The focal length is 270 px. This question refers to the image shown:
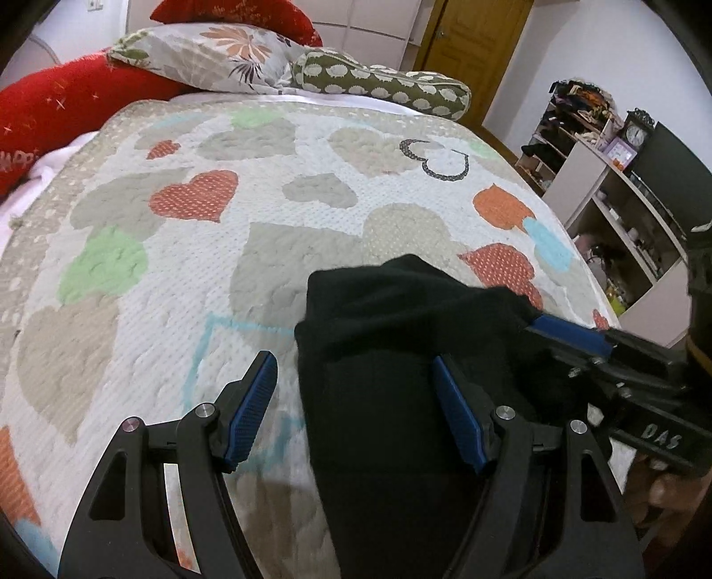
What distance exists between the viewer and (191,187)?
22.3cm

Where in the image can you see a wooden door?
[471, 40]

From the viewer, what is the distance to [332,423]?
10.0 centimetres

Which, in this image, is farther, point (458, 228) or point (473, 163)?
point (473, 163)

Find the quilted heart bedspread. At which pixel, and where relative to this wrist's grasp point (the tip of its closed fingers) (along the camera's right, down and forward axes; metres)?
[187,276], offset (-0.114, -0.045, 0.035)

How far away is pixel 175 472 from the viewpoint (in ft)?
0.310

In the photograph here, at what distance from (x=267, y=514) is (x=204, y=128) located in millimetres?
412

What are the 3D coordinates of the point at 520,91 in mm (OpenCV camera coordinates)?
(1739, -2072, 1858)

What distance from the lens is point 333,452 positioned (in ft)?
0.309

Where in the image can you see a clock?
(636, 134)

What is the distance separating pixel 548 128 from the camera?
142.7 centimetres

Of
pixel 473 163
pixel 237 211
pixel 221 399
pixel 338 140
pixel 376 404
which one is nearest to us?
pixel 221 399

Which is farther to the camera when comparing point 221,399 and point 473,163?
point 473,163

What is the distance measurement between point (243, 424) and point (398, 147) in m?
0.378

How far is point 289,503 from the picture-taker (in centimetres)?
10.2

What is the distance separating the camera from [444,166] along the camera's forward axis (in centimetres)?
34.0

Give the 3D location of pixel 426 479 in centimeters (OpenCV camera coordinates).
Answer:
(2.9, 7.3, 8.6)

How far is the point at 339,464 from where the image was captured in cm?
9.1

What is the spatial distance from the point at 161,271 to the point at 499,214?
35.5cm

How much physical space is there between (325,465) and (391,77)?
0.669 metres
